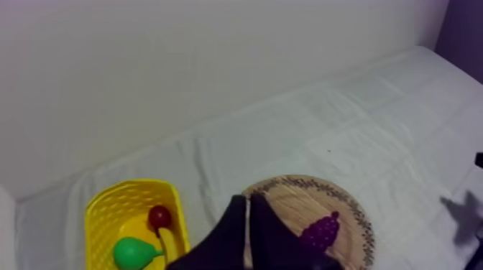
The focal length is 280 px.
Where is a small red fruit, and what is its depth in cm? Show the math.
Position in the image: (159, 216)
Edge pixels: (149, 210), (168, 228)
Span in pixels = √((168 − 149)² + (228 − 210)²) = 26 px
Real span ≈ 5.2 cm
Depth = focal length × real span ÷ span in pixels = 280 × 5.2 ÷ 26 = 56.0 cm
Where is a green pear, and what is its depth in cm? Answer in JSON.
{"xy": [133, 253], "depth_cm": 44.7}
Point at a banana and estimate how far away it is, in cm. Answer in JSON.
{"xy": [169, 243], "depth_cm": 50.1}
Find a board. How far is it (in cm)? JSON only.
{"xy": [295, 205], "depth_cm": 57.7}
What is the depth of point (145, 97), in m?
0.62
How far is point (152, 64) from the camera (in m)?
0.58
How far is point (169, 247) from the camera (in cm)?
49.5
